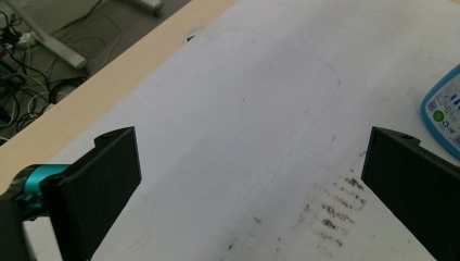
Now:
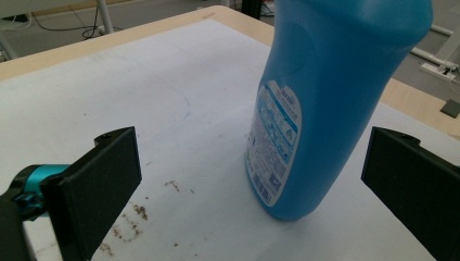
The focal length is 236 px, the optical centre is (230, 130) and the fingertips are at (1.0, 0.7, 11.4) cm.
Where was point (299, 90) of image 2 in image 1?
out of view
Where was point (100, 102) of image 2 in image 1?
[248, 84]
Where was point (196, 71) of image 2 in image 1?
[319, 29]
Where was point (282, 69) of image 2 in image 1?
out of view
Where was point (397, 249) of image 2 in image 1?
out of view
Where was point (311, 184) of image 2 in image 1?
out of view
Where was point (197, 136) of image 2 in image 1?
[362, 103]
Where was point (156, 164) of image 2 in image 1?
[341, 138]
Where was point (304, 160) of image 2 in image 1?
out of view
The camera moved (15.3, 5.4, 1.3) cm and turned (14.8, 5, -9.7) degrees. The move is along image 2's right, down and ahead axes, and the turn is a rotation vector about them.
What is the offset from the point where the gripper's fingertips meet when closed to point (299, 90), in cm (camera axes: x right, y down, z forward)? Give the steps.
In image 1: out of view, so can't triangulate
Depth by eye ~ 12.0 cm
Right of the camera = (x - centre x) * depth / focal length = (299 - 230) * 12.0 / 236 = 3.5 cm
Down from the camera = (y - centre y) * depth / focal length = (90 - 130) * 12.0 / 236 = -2.0 cm
From the fingertips = (right, down, depth) - fingertips = (3.5, -2.0, 12.0) - (1.0, 0.7, 11.4) = (2.5, -2.7, 0.6) cm
Between the fingers? no
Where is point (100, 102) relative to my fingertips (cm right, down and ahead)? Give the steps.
In image 1: (248, 84)
Lens distortion: small
With the camera's turn undone = (248, 84) rotated by (-14.8, -5, 9.7) degrees = (229, 147)
Disparity in x = 229 - 100 = 129 px
Pixels from centre = 229 - 230 = -1 px
Depth = (focal length * move right - pixels from centre * move ahead) / disparity = (236 * 15.3 - (-1) * 1.3) / 129 = (3610.8 - (-1.3)) / 129 = 3612.1 / 129 = 28.0 cm
Right of the camera = (x - centre x) * depth / focal length = (100 - 230) * 28.0 / 236 = -15.4 cm
Down from the camera = (y - centre y) * depth / focal length = (102 - 130) * 28.0 / 236 = -3.3 cm
From the fingertips = (right, down, depth) - fingertips = (-15.4, -3.3, 28.0) - (1.0, 0.7, 11.4) = (-16.4, -4.0, 16.6) cm
Between the fingers? no
